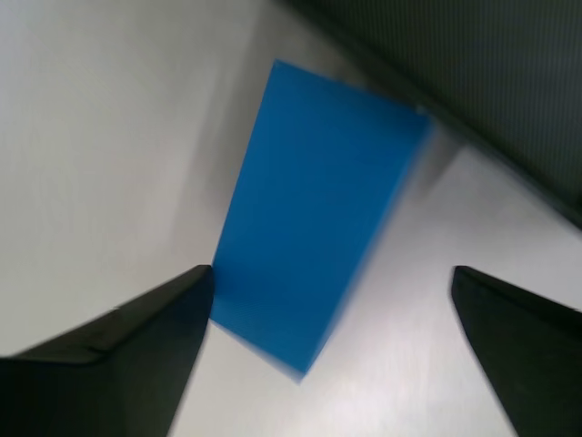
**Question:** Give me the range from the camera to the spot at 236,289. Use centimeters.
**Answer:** around 11.0cm

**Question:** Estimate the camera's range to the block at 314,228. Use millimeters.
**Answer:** around 101mm

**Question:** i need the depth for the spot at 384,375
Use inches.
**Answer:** around 7.1in

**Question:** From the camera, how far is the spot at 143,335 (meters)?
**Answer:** around 0.066m

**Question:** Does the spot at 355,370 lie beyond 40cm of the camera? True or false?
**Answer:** false

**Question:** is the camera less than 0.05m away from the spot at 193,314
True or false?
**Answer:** false

